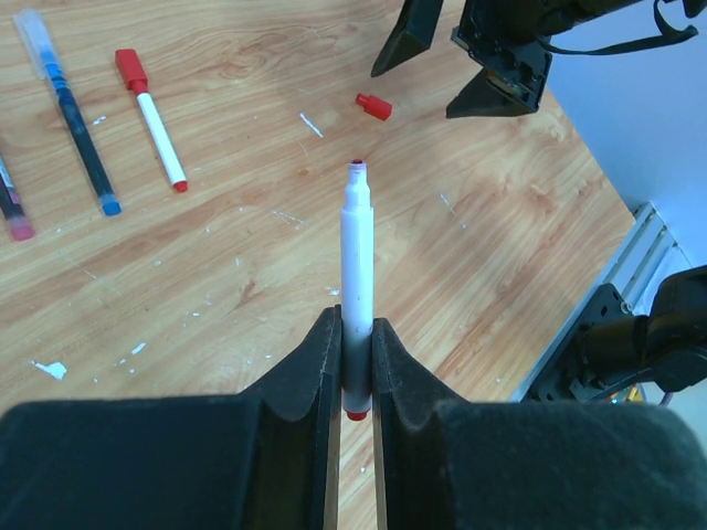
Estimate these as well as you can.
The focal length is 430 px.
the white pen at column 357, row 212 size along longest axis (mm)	76
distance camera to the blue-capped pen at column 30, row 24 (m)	0.272
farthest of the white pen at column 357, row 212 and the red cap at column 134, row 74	red cap
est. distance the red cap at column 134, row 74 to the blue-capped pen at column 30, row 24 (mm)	64
